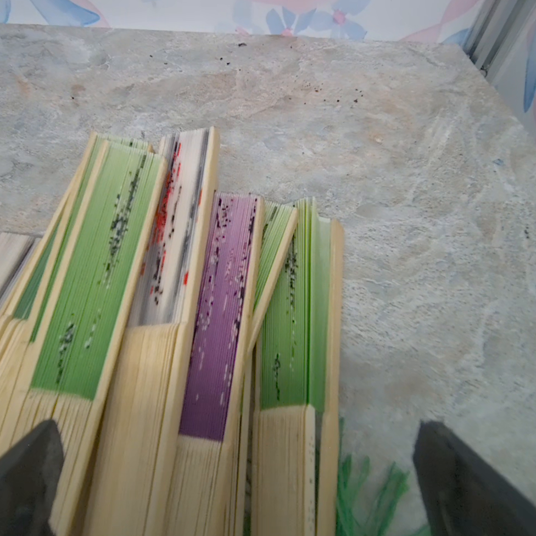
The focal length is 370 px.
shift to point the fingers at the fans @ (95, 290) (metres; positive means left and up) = +0.064, +0.001
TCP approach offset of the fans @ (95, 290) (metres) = 0.061
